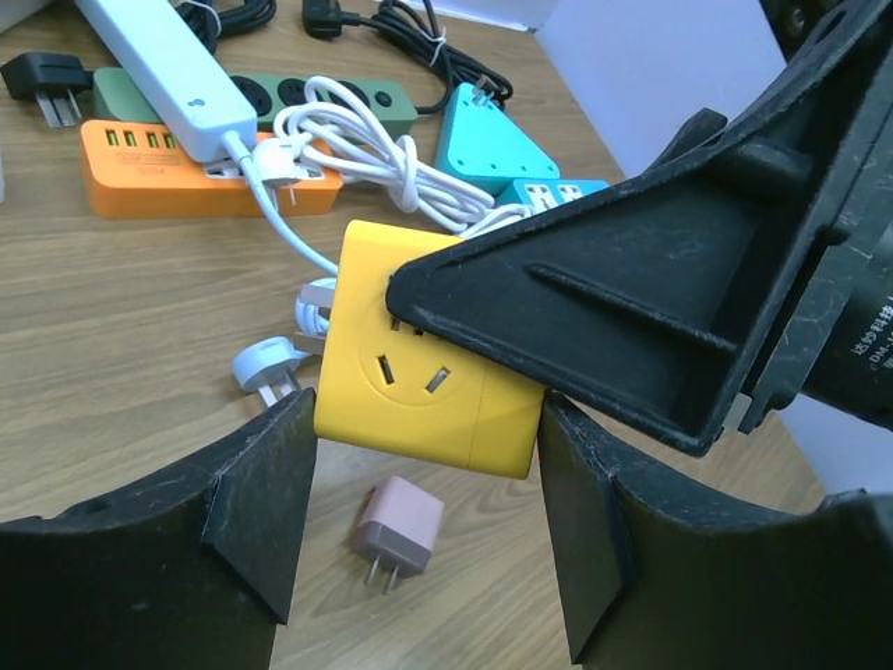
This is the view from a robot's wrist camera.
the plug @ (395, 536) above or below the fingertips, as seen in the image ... below
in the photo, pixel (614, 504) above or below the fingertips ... below
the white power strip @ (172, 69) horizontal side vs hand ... left
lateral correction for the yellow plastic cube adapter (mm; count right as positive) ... -5
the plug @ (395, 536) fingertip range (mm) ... 181
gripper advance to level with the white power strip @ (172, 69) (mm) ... 249
